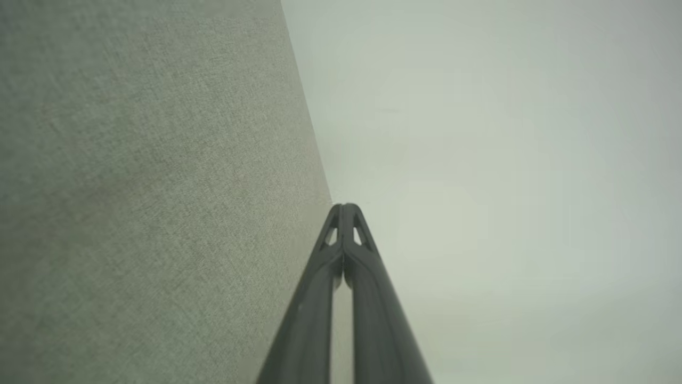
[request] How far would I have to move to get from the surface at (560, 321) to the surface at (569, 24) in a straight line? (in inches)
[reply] Looks like 31.7 inches.
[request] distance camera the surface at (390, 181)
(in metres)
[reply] Maybe 0.619 metres.
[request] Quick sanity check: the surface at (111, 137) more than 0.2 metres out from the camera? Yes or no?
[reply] No.
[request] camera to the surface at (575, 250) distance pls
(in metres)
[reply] Looks like 0.594 metres.
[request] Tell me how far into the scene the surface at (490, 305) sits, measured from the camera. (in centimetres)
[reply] About 71.5 centimetres.
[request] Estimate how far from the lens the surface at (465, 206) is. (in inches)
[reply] About 23.8 inches from the camera.
